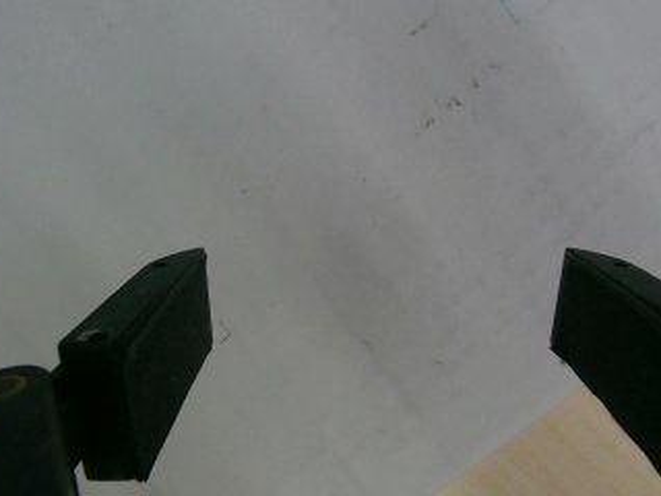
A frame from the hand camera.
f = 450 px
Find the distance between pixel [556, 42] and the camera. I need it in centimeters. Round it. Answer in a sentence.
I'd estimate 15 centimetres.
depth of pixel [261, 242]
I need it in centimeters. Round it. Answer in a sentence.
It's 16 centimetres away.
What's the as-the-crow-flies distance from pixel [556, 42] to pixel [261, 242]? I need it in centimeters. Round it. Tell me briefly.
About 12 centimetres, straight-line.
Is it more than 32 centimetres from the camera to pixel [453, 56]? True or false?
False
